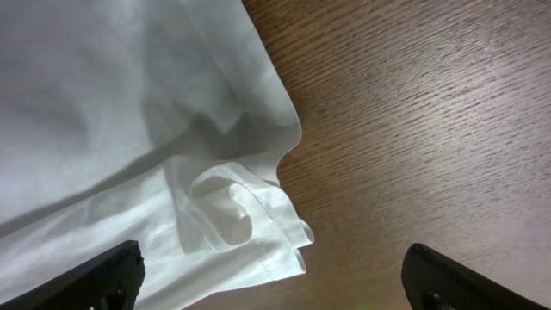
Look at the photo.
Q: Left or right: where is the shirt at pixel x=232, y=125 relative to the jaws?
A: left B: right
A: A: left
Q: How much further along its pointing direction must the tool tip go to reach the level of the shirt at pixel x=232, y=125? Roughly is fine.
A: 2 inches.
